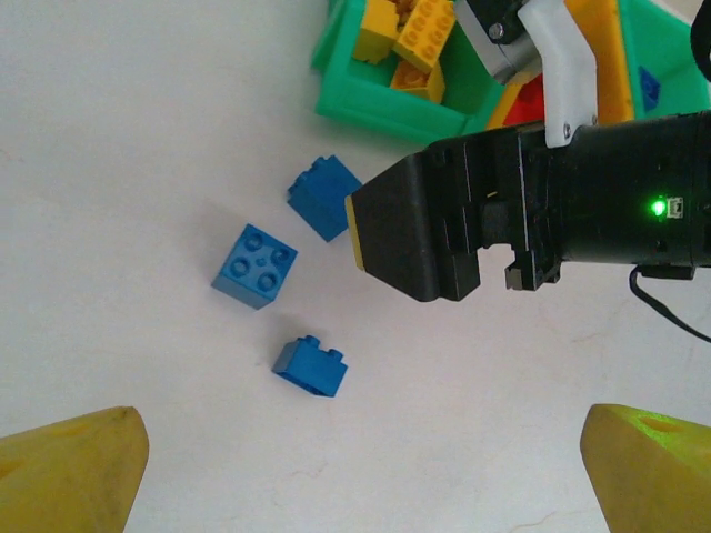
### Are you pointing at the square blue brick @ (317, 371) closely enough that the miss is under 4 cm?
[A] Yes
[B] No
B

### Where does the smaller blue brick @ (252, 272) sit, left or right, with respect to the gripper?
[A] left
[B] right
A

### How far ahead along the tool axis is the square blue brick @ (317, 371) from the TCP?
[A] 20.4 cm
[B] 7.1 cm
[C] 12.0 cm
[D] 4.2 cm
C

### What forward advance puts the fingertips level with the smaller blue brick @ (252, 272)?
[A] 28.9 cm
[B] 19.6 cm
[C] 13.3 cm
C

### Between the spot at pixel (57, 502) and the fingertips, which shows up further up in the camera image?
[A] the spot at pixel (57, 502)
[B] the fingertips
B

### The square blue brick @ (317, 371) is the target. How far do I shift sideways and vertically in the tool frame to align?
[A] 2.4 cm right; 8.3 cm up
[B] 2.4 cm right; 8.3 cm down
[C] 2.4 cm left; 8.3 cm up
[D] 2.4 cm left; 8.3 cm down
D

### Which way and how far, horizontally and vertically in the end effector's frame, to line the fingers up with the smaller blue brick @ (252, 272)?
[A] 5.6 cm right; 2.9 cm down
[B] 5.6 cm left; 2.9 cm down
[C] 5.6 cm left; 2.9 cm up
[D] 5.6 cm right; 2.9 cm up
B

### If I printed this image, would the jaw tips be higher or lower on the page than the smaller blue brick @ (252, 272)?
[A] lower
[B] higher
A

